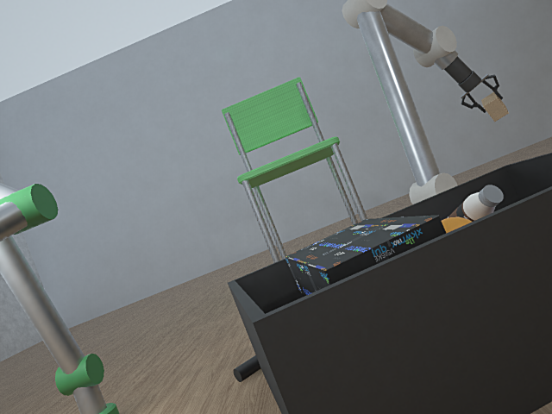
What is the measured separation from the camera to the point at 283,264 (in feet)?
2.395

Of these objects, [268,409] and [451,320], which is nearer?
[451,320]

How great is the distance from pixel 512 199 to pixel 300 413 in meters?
0.685

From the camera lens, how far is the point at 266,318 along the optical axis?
333 mm

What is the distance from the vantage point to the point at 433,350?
0.353 metres

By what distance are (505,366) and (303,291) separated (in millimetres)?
302

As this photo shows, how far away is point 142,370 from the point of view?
1.111 m

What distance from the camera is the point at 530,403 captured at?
36.3 cm

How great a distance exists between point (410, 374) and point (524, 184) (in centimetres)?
60.3

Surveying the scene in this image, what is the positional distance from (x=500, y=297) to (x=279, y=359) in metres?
0.204

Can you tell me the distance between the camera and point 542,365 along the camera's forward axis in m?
0.369

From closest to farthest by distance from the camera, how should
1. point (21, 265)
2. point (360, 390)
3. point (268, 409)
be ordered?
point (360, 390)
point (268, 409)
point (21, 265)

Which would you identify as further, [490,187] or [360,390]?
[490,187]

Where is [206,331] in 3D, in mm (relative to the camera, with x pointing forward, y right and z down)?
(1288, -215, 386)

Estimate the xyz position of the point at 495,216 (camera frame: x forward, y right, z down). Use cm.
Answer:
(37.6, 19.8, 0.9)

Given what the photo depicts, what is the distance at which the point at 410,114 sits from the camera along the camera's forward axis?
1182 mm

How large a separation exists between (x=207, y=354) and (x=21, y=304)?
0.447m

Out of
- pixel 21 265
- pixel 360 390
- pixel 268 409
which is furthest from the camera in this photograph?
pixel 21 265

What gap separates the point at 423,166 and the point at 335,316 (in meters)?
0.934

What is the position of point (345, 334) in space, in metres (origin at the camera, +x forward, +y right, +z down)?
(0.342, 0.057, 0.105)

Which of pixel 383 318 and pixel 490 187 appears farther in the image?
pixel 490 187

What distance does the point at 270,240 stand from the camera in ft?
5.393

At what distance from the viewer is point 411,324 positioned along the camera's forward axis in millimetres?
352
